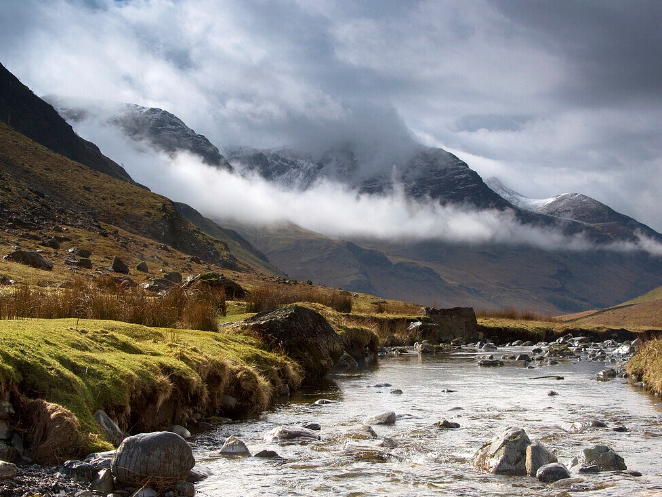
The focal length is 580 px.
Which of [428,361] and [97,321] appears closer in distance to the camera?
[97,321]

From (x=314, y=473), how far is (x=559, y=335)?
43.3m

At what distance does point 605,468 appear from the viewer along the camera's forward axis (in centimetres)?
888

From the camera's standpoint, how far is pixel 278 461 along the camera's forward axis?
30.6 feet

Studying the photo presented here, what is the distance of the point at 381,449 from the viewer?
10.1 meters

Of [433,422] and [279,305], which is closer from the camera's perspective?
[433,422]

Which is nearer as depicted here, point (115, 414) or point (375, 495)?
point (375, 495)

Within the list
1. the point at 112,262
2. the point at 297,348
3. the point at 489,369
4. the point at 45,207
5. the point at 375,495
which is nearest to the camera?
the point at 375,495

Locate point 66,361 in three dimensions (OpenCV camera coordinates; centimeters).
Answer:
(-420, 180, 935)

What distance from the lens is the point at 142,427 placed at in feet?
33.9

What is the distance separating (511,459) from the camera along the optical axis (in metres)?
9.00

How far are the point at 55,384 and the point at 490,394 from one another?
1209 cm

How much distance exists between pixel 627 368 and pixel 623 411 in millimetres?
8127

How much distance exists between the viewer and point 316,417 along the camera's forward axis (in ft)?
42.6

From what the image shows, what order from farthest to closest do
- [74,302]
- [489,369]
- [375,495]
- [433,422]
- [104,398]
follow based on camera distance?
[489,369]
[74,302]
[433,422]
[104,398]
[375,495]

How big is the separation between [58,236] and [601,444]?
5346 cm

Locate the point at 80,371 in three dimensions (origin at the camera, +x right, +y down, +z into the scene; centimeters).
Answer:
(-400, 197, 943)

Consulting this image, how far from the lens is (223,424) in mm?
12337

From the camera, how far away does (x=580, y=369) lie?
24.3 metres

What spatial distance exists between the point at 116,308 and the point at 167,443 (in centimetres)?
970

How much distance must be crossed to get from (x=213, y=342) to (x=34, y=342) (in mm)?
6384

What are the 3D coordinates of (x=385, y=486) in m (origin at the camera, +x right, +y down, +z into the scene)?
(0.76, 3.32, 8.09)

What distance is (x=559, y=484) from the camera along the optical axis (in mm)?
8205
